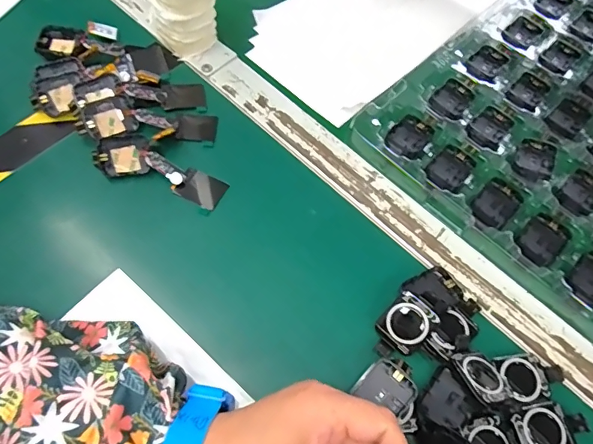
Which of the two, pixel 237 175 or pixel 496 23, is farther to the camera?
pixel 496 23

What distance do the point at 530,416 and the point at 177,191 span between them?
30.6cm

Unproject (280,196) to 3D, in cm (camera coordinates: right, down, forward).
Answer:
(-1.3, -2.1, 36.6)

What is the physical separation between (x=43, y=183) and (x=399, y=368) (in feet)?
1.016

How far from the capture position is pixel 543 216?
1.214 feet

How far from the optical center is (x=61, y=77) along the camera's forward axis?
1.247ft

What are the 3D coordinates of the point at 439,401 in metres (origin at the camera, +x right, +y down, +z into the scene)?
(0.098, 0.122, 0.305)

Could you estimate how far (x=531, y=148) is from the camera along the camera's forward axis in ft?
1.322

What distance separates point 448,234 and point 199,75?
26.9 cm

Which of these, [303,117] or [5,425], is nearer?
[5,425]

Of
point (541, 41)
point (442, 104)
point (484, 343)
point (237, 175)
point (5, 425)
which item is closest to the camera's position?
point (5, 425)

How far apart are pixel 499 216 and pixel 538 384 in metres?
0.131

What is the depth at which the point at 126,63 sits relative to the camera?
406mm

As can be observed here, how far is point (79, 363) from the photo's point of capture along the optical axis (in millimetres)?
247

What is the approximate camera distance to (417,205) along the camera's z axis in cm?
37.6

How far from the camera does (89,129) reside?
366mm

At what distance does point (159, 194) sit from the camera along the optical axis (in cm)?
36.5

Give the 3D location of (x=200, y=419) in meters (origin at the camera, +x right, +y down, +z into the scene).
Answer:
(-0.051, 0.104, 0.233)

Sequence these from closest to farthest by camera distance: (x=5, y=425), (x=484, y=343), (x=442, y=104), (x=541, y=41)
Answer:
(x=5, y=425), (x=484, y=343), (x=442, y=104), (x=541, y=41)

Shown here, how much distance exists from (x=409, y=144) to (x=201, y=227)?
195 millimetres

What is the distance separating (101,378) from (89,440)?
3.1cm

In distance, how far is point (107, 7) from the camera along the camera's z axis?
0.456 metres
